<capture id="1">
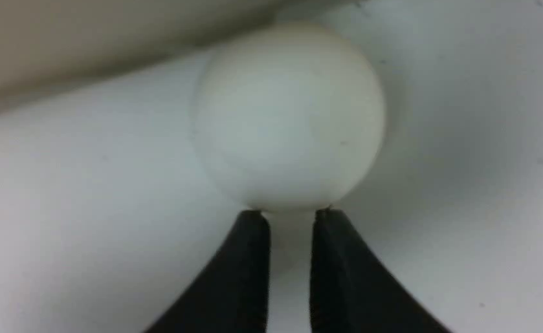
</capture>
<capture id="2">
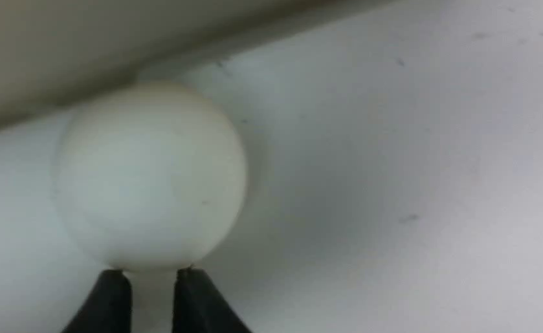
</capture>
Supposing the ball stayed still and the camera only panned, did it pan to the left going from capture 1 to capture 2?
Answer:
No
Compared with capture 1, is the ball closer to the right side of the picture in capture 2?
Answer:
No
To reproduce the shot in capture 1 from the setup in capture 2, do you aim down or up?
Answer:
Down
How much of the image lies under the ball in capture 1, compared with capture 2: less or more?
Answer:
More
